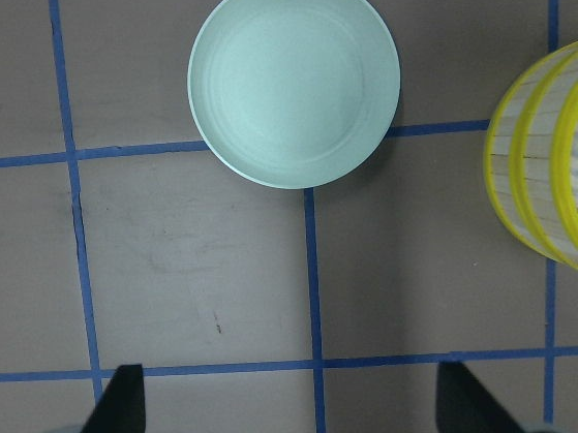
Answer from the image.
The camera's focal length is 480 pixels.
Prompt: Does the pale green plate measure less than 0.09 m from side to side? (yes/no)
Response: No

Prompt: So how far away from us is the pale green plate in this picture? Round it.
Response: Around 0.47 m

